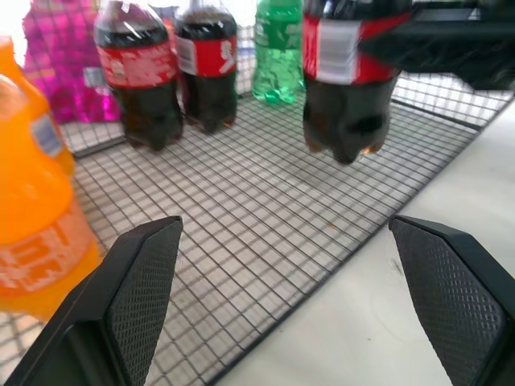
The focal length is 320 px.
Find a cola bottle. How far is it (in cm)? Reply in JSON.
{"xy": [206, 28], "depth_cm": 28.0}
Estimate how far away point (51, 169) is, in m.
0.155
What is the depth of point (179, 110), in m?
0.320
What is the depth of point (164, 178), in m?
0.289
